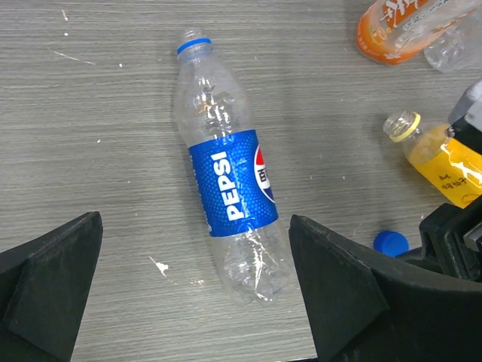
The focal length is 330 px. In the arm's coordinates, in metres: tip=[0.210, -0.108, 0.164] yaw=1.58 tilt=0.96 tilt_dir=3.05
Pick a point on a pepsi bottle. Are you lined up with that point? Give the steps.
Pepsi bottle: at (212, 108)
Going straight down, the gripper lands at: (172, 215)
Gap right in the picture ≈ 0.029 m
Gap up in the picture ≈ 0.087 m
Picture right, in the arm's axes = (cos(yaw), sin(yaw)) = (cos(1.58), sin(1.58)) = (-0.009, 1.000)
Picture up, in the arm's axes = (-sin(yaw), cos(yaw)) = (-1.000, -0.009)
Move = gap right × picture right + gap up × picture up = 0.029 × (-0.009, 1.000) + 0.087 × (-1.000, -0.009) = (-0.087, 0.028) m
New position = tip + move = (0.210, -0.108) + (-0.087, 0.028) = (0.123, -0.080) m
Distance to move = √((-0.087)² + 0.028²) = 0.091 m
Lined up (within 0.02 m)? 0.091 ≥ 0.02, so no
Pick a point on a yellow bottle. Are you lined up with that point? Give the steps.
Yellow bottle: at (456, 170)
Going straight down, the gripper lands at: (172, 215)
Gap right in the picture ≈ 0.247 m
Gap up in the picture ≈ 0.041 m
Picture right, in the arm's axes = (cos(yaw), sin(yaw)) = (cos(1.58), sin(1.58)) = (-0.009, 1.000)
Picture up, in the arm's axes = (-sin(yaw), cos(yaw)) = (-1.000, -0.009)
Move = gap right × picture right + gap up × picture up = 0.247 × (-0.009, 1.000) + 0.041 × (-1.000, -0.009) = (-0.043, 0.247) m
New position = tip + move = (0.210, -0.108) + (-0.043, 0.247) = (0.167, 0.139) m
Distance to move = √((-0.043)² + 0.247²) = 0.251 m
Lined up (within 0.02 m)? 0.251 ≥ 0.02, so no
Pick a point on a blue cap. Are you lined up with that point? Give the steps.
Blue cap: at (389, 241)
Going straight down, the gripper lands at: (172, 215)
Gap right in the picture ≈ 0.209 m
Gap up in the picture ≈ -0.025 m
Picture right, in the arm's axes = (cos(yaw), sin(yaw)) = (cos(1.58), sin(1.58)) = (-0.009, 1.000)
Picture up, in the arm's axes = (-sin(yaw), cos(yaw)) = (-1.000, -0.009)
Move = gap right × picture right + gap up × picture up = 0.209 × (-0.009, 1.000) + (-0.025) × (-1.000, -0.009) = (0.023, 0.209) m
New position = tip + move = (0.210, -0.108) + (0.023, 0.209) = (0.233, 0.101) m
Distance to move = √(0.023² + 0.209²) = 0.210 m
Lined up (within 0.02 m)? 0.210 ≥ 0.02, so no
